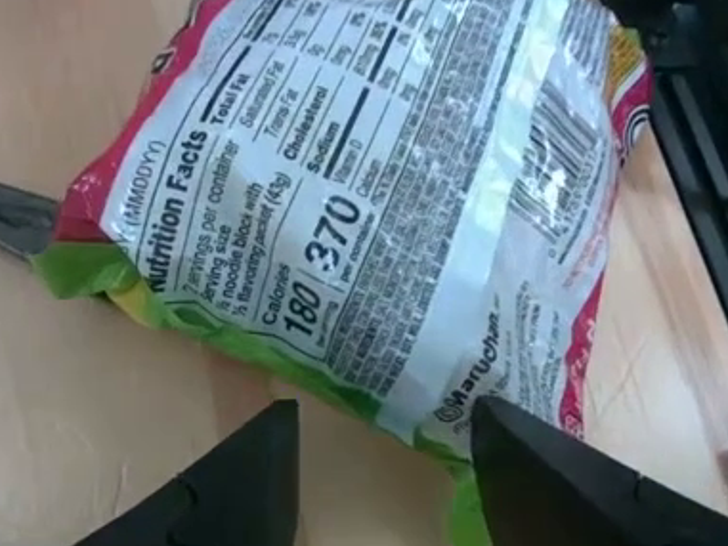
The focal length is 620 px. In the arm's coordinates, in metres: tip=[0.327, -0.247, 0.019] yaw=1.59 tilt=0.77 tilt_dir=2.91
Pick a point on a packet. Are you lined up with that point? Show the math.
Packet: at (337, 212)
Going straight down, the gripper lands at: (395, 421)
Offset right in the picture ≈ -0.015 m
Offset up in the picture ≈ 0.028 m
Picture right, in the arm's axes = (cos(yaw), sin(yaw)) = (cos(1.59), sin(1.59)) = (-0.019, 1.000)
Picture up, in the arm's axes = (-sin(yaw), cos(yaw)) = (-1.000, -0.019)
Move = offset right × picture right + offset up × picture up = -0.015 × (-0.019, 1.000) + 0.028 × (-1.000, -0.019) = (-0.028, -0.016) m
New position = tip + move = (0.327, -0.247) + (-0.028, -0.016) = (0.299, -0.263) m
Distance to move = √((-0.028)² + (-0.016)²) = 0.032 m
Lined up (within 0.02 m)? 0.032 ≥ 0.02, so no
